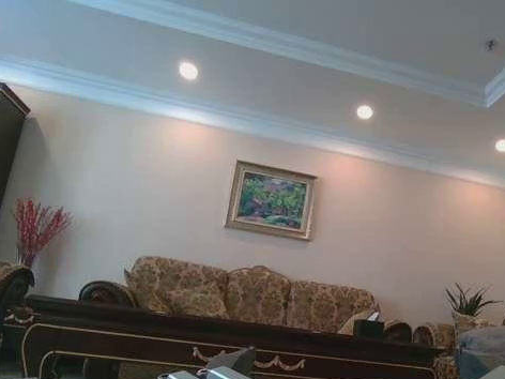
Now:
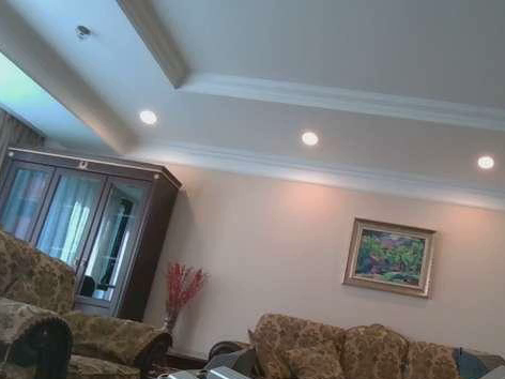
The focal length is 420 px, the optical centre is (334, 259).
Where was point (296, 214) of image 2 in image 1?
[173, 153]
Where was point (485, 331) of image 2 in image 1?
[360, 271]
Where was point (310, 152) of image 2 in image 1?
[188, 87]
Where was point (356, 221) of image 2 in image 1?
[238, 163]
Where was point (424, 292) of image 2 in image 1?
[305, 235]
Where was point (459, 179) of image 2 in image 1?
[339, 127]
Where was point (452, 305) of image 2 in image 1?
[330, 247]
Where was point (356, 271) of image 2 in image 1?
[239, 214]
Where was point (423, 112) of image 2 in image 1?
[307, 53]
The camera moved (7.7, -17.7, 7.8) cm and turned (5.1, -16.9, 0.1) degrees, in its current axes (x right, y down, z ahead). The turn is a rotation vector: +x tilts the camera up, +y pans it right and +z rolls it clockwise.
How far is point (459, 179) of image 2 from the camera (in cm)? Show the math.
Match in image 1: (339, 127)
Lens distortion: small
With the camera's turn undone = (339, 127) rotated by (-5.1, 16.9, -0.1) degrees = (465, 162)
Parallax in y = 162 − 179 = -17 px
Pixels from centre = 162 − 259 = -97 px
Depth = (focal length × move down − pixels from centre × move ahead) / parallax = (420 × (-17.7) − (-97) × 7.8) / (-17) = (-7434 − (-756.6)) / (-17) = -6677.4 / (-17) = 392.8 cm
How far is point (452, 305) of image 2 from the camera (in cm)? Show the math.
Match in image 1: (330, 247)
Lens distortion: small
With the camera's turn undone = (330, 247) rotated by (-5.1, 16.9, -0.1) degrees = (457, 285)
Parallax in y = 285 − 305 = -20 px
Pixels from centre = 285 − 259 = 26 px
Depth = (focal length × move down − pixels from centre × move ahead) / parallax = (420 × (-17.7) − 26 × 7.8) / (-20) = (-7434 − 202.8) / (-20) = -7636.8 / (-20) = 381.8 cm
